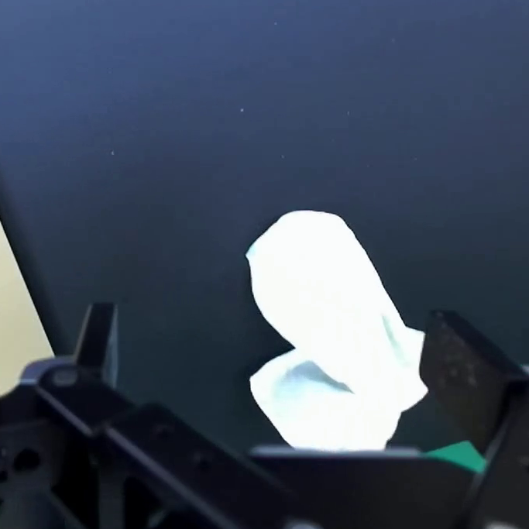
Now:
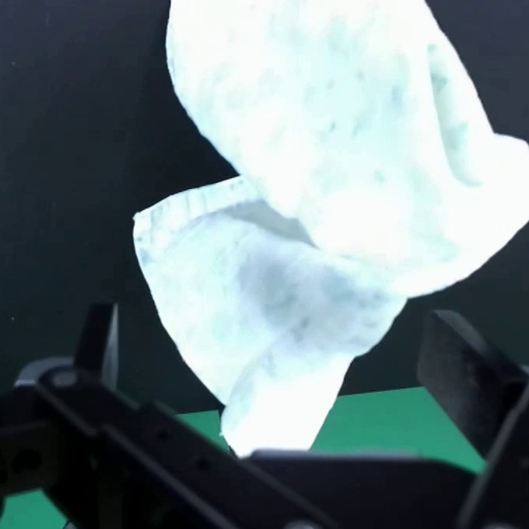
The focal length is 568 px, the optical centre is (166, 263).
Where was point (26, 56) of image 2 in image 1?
[180, 308]
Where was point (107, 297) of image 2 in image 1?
[232, 425]
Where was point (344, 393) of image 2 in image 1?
hidden
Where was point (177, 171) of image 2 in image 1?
[265, 347]
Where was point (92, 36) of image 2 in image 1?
[213, 293]
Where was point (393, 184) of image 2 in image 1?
[380, 367]
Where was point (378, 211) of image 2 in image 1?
[377, 377]
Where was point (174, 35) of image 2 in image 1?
[257, 288]
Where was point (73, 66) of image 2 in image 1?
[204, 308]
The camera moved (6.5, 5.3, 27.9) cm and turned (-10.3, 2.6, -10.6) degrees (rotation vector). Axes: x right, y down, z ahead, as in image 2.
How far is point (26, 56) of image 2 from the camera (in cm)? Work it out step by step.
Match in image 1: (180, 308)
Lens distortion: small
Without the rotation = (180, 308) rotated by (10.3, -2.6, 10.6) degrees = (155, 206)
Shift in y = 206 - 56 = 150 px
Pixels from centre = 206 - 263 = -57 px
Depth = (focal length * move down - pixels from centre * move ahead) / shift = (568 * 5.3 - (-57) * 27.9) / 150 = (3010.4 - (-1590.3)) / 150 = 4600.7 / 150 = 30.7 cm
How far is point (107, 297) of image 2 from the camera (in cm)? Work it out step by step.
Match in image 1: (232, 425)
Lens distortion: small
Without the rotation = (232, 425) rotated by (10.3, -2.6, 10.6) degrees = (184, 326)
Shift in x = 184 - 107 = 77 px
Pixels from centre = 184 - 166 = 18 px
Depth = (focal length * move right - pixels from centre * move ahead) / shift = (568 * 6.5 - 18 * 27.9) / 77 = (3692 - 502.2) / 77 = 3189.8 / 77 = 41.4 cm
